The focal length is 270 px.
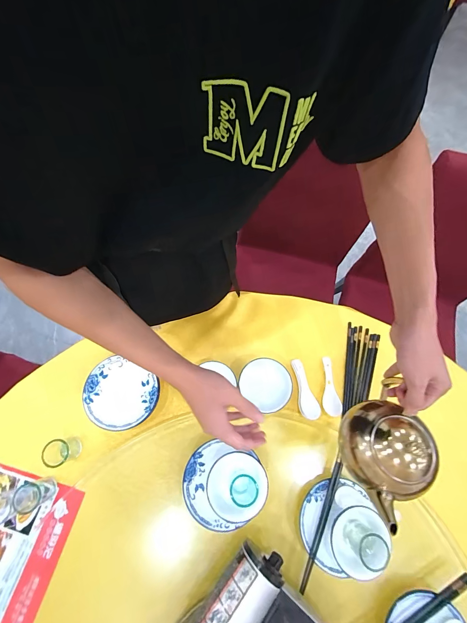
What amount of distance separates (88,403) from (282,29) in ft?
2.243

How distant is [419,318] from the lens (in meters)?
0.351

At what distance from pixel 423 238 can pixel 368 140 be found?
14.4cm

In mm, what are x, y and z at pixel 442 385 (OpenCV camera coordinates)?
(277, 99, 364)

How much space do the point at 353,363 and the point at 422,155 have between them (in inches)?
19.24

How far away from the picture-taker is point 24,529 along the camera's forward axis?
22.08 inches

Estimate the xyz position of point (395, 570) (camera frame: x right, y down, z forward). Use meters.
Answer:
(0.326, 0.522, 0.552)

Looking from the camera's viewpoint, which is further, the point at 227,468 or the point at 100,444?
the point at 100,444

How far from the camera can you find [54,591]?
53.4 cm

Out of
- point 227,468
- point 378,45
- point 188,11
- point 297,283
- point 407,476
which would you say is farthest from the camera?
point 297,283

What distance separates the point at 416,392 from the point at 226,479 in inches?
15.20

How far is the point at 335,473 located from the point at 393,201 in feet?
1.718

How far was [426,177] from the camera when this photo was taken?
0.343 metres

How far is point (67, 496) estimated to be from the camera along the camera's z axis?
56.6cm

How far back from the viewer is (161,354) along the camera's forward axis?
1.247ft

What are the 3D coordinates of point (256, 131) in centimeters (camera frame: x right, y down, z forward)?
(1.9, -15.4, 23.5)

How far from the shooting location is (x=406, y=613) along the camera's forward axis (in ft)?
1.684

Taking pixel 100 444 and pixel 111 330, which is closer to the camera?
pixel 111 330

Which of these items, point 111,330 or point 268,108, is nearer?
point 268,108

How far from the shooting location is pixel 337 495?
555 mm

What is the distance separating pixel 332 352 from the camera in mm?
705

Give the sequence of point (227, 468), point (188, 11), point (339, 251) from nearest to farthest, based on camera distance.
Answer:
point (188, 11)
point (227, 468)
point (339, 251)

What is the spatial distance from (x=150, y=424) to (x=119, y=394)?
0.099 meters
